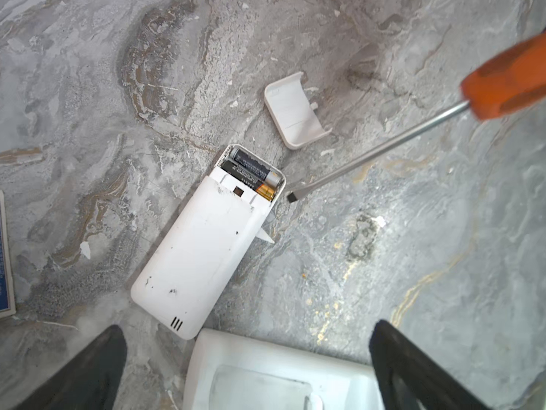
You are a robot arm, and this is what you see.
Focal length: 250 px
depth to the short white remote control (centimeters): 17.3
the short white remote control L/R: left
